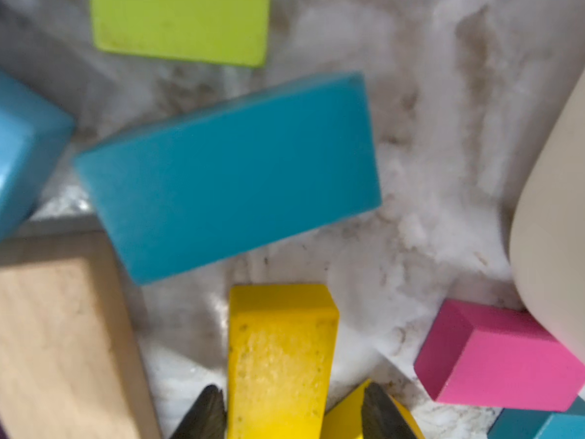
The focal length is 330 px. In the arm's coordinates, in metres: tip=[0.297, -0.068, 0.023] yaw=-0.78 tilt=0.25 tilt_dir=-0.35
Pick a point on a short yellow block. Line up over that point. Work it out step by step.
Short yellow block: pixel (277, 381)
Where the gripper would land: (295, 400)
Gap right in the image ≈ -0.006 m
Gap up in the image ≈ 0.011 m
Image right, in the arm's axes = (cos(yaw), sin(yaw)) = (cos(-0.78), sin(-0.78)) = (0.711, -0.703)
Image up, in the arm's axes = (-sin(yaw), cos(yaw)) = (0.703, 0.711)
Move = gap right × image right + gap up × image up = -0.006 × (0.711, -0.703) + 0.011 × (0.703, 0.711) = (0.003, 0.012) m
New position = tip + move = (0.297, -0.068) + (0.003, 0.012) = (0.300, -0.056) m
Distance to move = √(0.003² + 0.012²) = 0.012 m
Already lined up (within 0.02 m)? 0.012 < 0.02, so yes
